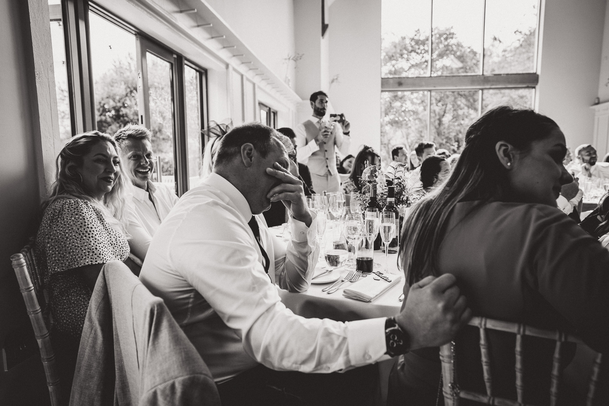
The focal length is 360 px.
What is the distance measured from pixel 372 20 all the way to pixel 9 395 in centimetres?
964

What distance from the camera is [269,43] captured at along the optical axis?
19.4ft

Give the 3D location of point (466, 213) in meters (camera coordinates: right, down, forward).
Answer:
(0.40, 0.03, 0.88)

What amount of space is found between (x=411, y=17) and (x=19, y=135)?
9.81 meters

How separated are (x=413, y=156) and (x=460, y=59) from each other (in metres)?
4.56

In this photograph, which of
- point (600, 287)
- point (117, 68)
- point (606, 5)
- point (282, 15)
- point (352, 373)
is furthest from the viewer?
point (606, 5)

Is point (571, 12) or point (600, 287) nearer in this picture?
point (600, 287)

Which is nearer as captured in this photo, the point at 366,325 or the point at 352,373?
the point at 366,325

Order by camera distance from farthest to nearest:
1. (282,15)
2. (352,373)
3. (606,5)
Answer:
1. (606,5)
2. (282,15)
3. (352,373)

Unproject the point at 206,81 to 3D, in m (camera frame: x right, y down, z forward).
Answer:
(-1.14, -1.41, 4.15)

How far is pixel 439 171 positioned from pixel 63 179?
8.70ft

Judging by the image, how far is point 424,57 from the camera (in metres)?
9.27

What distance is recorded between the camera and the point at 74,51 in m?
2.21

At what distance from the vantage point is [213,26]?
3.35 m

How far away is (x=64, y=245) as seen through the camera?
4.58ft

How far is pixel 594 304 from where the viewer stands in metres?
0.68

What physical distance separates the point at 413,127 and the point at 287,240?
26.3 feet

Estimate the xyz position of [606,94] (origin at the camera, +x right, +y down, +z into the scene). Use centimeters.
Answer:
(713, -255, 841)

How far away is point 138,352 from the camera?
0.73m

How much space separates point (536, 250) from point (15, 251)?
1.83m

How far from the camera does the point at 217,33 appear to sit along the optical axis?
11.6ft

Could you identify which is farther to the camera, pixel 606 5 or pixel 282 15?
pixel 606 5

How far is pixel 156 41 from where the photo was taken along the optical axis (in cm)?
312
